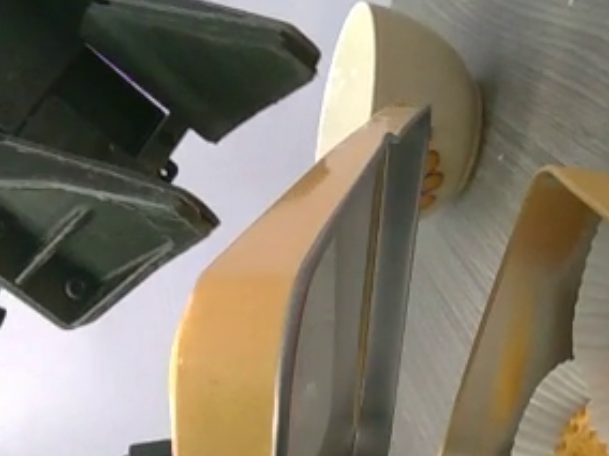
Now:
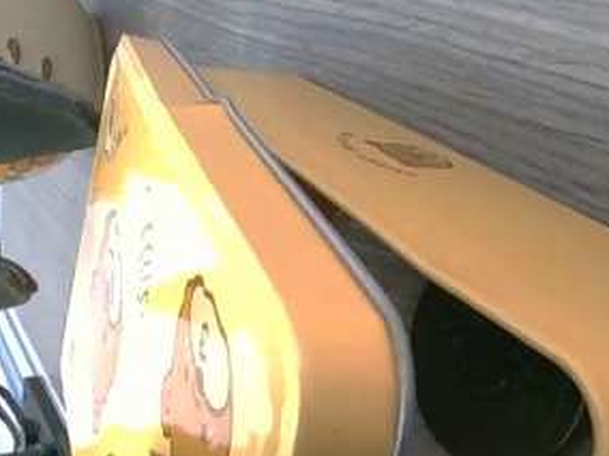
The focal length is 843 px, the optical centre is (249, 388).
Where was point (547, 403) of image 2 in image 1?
out of view
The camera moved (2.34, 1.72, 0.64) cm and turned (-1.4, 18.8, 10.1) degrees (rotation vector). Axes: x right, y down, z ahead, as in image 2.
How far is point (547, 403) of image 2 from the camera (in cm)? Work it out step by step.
In image 1: out of view, so can't triangulate
Estimated depth: about 16.0 cm
